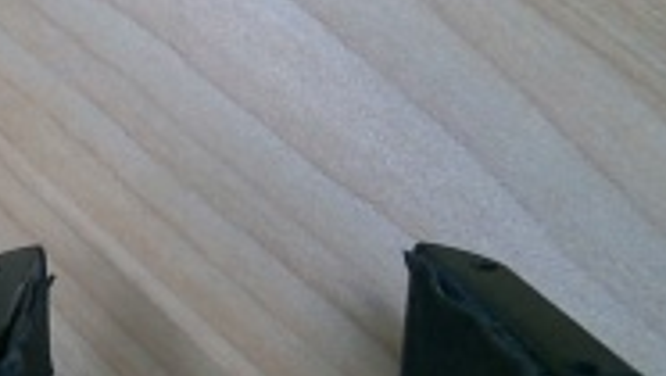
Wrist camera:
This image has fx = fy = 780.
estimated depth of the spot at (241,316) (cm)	11
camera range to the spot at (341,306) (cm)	12
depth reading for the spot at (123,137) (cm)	12
